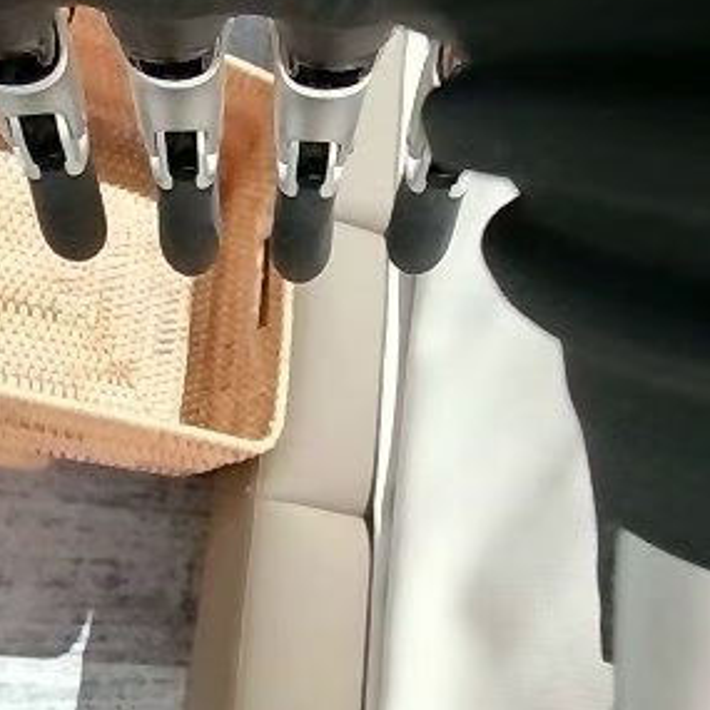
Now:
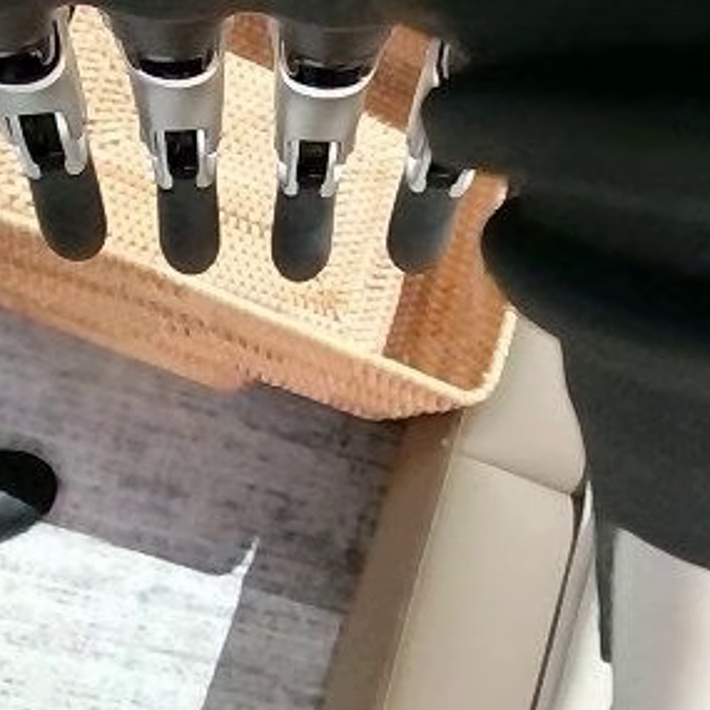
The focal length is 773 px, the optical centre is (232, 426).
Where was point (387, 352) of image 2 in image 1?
[184, 411]
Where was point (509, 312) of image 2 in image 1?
[281, 363]
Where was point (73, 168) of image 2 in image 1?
on the gripper
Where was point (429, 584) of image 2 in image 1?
[254, 628]
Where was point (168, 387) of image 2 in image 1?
out of view
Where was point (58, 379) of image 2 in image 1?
out of view
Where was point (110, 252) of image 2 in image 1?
out of view
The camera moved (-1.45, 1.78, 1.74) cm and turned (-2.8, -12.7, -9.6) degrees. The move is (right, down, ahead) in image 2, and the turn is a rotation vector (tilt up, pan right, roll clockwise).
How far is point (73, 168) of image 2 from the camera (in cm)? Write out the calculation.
In image 1: it moves with the camera, so can't triangulate
Depth by eye ≈ 15.6 cm
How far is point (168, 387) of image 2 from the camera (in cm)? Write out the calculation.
In image 1: out of view, so can't triangulate
Depth by eye ≈ 61.6 cm
